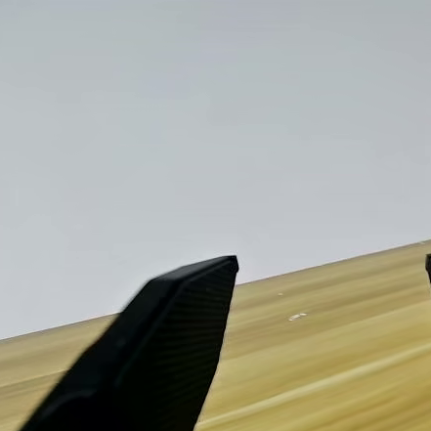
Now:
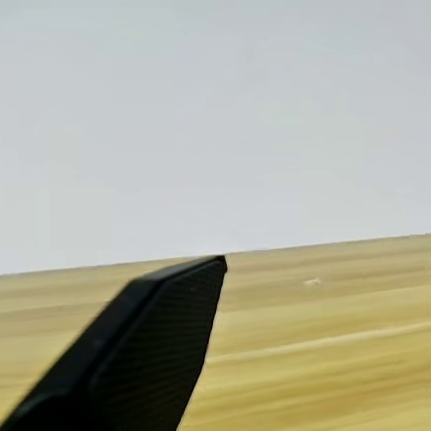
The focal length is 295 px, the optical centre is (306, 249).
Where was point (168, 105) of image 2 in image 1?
[136, 152]
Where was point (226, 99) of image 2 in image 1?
[194, 140]
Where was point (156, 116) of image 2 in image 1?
[126, 165]
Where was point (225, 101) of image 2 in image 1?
[193, 142]
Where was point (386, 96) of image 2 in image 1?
[351, 120]
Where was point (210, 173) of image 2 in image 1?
[187, 213]
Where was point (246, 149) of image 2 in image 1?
[220, 185]
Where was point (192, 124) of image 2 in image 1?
[162, 168]
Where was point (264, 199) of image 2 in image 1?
[244, 232]
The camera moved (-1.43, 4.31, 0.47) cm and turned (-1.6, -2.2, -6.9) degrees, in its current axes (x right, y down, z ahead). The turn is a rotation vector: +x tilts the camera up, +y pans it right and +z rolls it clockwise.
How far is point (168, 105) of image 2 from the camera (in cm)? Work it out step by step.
Same point in image 1: (136, 152)
Lens distortion: small
Corrected for the turn = (136, 152) rotated by (1.6, 2.2, 6.9) degrees = (162, 126)
Shift in y = 126 - 105 = 21 px
Pixels from centre = 126 - 249 = -123 px
Depth = (focal length * move down - pixels from centre * move ahead) / shift = (295 * 4.31 - (-123) * 0.47) / 21 = (1271.45 - (-57.81)) / 21 = 1329.26 / 21 = 63.3 cm
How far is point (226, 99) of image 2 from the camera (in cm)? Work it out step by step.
Same point in image 1: (194, 140)
Lens distortion: small
Corrected for the turn = (194, 140) rotated by (1.6, 2.2, 6.9) degrees = (220, 120)
Shift in y = 120 - 99 = 21 px
Pixels from centre = 120 - 249 = -129 px
Depth = (focal length * move down - pixels from centre * move ahead) / shift = (295 * 4.31 - (-129) * 0.47) / 21 = (1271.45 - (-60.63)) / 21 = 1332.08 / 21 = 63.4 cm
